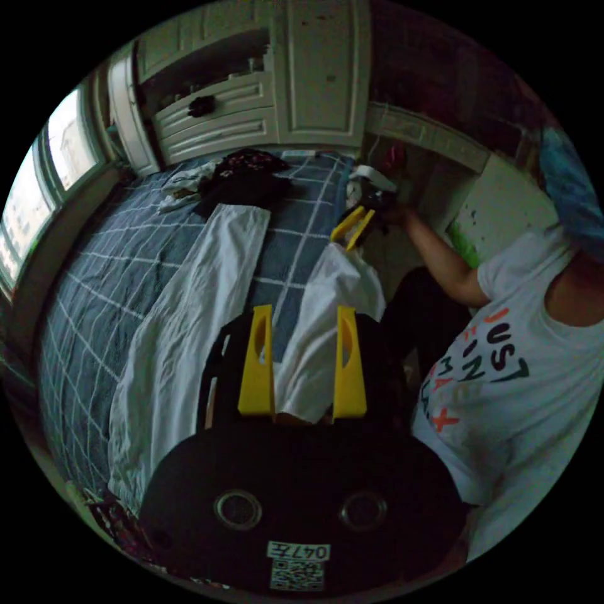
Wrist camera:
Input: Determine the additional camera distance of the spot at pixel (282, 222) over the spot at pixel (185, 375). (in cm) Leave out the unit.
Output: 23.0
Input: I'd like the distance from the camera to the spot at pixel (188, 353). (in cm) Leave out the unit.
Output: 34.7
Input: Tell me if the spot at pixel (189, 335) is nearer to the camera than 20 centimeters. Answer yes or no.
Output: no
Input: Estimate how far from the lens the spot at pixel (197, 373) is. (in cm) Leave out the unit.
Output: 32.7
